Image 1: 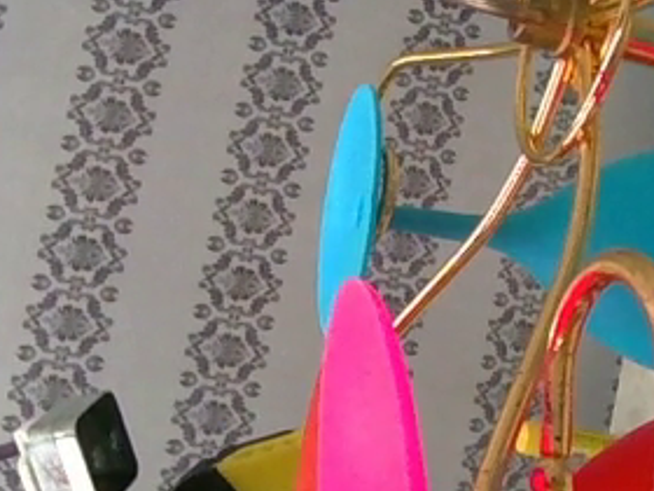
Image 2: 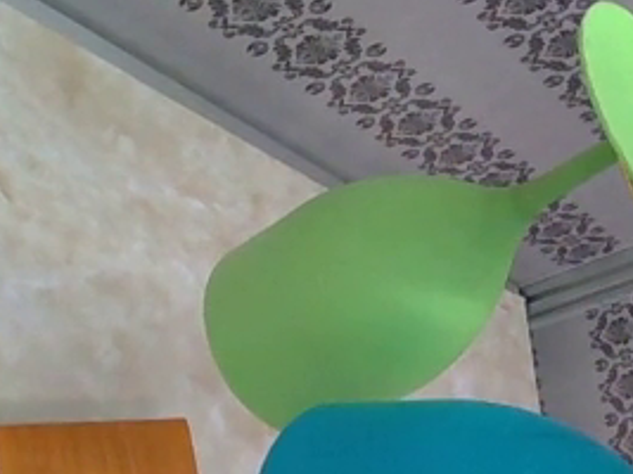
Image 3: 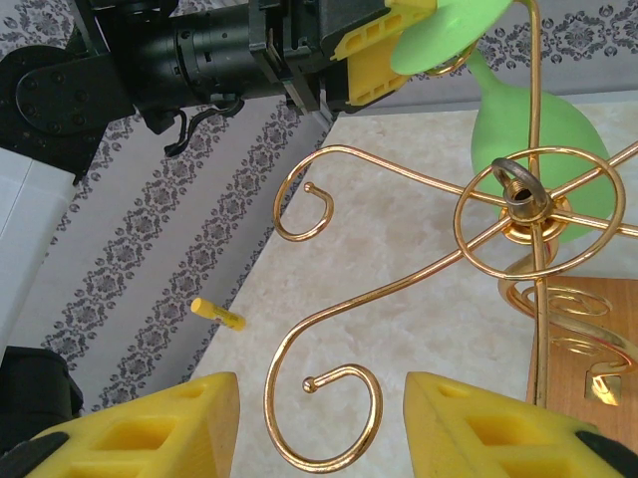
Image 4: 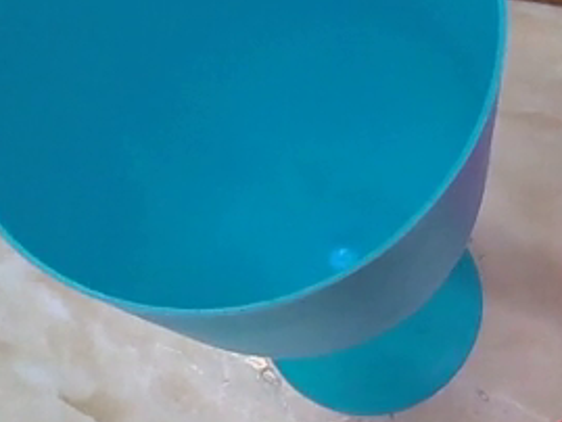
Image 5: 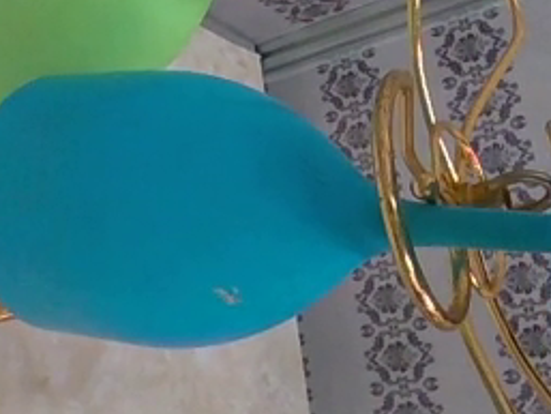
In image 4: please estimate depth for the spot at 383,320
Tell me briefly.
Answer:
Around 14.4 cm.
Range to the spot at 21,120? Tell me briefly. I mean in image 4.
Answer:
It's roughly 14.5 cm from the lens.
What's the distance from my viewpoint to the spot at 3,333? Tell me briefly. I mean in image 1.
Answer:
Approximately 79.2 cm.
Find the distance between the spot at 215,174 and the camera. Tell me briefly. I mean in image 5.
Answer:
Close to 20.0 cm.
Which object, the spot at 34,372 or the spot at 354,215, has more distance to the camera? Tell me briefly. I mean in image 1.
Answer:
The spot at 34,372.
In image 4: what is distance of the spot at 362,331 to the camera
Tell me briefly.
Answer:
That's 14.3 cm.
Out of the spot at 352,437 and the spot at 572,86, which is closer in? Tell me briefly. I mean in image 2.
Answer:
The spot at 352,437 is in front.
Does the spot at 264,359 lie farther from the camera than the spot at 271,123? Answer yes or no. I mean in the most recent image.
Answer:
yes
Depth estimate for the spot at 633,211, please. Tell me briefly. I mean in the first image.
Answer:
It's about 26.4 cm away.
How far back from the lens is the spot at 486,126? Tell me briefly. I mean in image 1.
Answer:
85.3 cm.
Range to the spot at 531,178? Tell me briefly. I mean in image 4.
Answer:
Approximately 27.6 cm.
